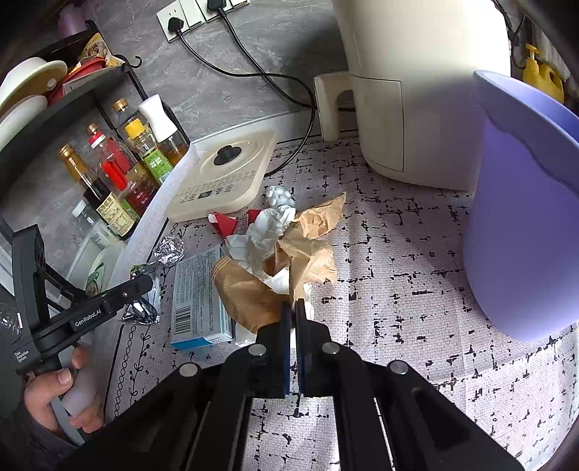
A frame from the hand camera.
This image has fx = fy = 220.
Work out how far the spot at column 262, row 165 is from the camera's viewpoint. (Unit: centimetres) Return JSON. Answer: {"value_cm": 32.2}
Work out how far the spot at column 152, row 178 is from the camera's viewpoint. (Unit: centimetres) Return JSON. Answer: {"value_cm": 38.1}
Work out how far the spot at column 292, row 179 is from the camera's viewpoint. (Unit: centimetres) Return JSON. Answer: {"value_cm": 31.7}
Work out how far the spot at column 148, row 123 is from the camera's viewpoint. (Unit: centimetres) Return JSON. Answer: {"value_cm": 33.7}
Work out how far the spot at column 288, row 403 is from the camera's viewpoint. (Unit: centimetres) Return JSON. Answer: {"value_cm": 14.6}
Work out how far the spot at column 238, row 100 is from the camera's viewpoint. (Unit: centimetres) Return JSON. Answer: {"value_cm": 36.9}
